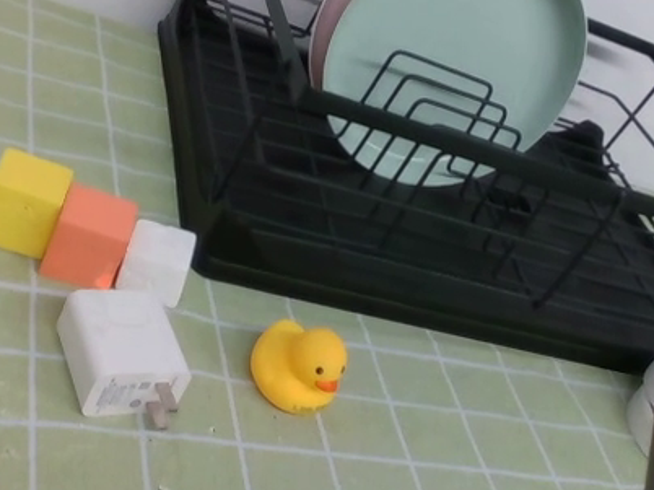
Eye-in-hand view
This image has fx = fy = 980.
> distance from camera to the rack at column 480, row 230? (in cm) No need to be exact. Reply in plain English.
Along the camera's viewing axis, the rack at column 480, row 230 is 72cm out.
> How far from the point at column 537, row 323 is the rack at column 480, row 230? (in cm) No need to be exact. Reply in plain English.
The straight-line distance between the rack at column 480, row 230 and the point at column 537, row 323 is 11cm.
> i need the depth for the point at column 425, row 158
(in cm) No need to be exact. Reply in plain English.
Measured from the camera, the point at column 425, row 158 is 70cm away.
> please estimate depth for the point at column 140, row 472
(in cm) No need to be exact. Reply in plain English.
The distance from the camera to the point at column 140, row 472 is 43cm.
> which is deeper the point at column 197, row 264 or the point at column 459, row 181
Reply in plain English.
Of the point at column 197, row 264 and the point at column 459, row 181, the camera is farther from the point at column 459, row 181.
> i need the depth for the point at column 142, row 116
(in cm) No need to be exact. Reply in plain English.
The estimated depth of the point at column 142, row 116 from the camera is 66cm.
